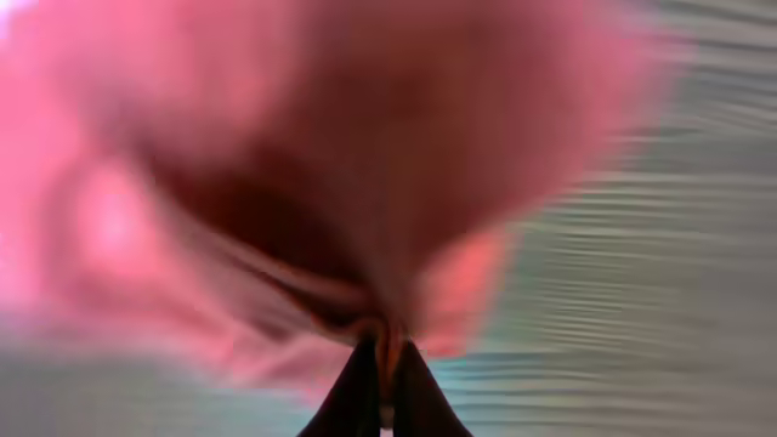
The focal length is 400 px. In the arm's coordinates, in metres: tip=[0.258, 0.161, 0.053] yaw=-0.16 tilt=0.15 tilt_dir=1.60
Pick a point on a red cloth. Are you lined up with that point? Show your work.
Red cloth: pixel (279, 157)
Spot straight below the gripper: (390, 265)
Offset right in the image: about -0.040 m
Offset up in the image: about 0.041 m
Image right, in the arm's axes = (cos(yaw), sin(yaw)) = (cos(-0.16), sin(-0.16)) = (0.987, -0.159)
Image up, in the arm's axes = (-sin(yaw), cos(yaw)) = (0.159, 0.987)
Move = offset right * image right + offset up * image up = -0.040 * (0.987, -0.159) + 0.041 * (0.159, 0.987) = (-0.033, 0.047) m
Target = tip + move = (0.258, 0.161) + (-0.033, 0.047) = (0.225, 0.208) m
Distance to move = sqrt((-0.033)^2 + 0.047^2) = 0.057 m
Lined up (within 0.02 m)? 0.057 >= 0.02, so no
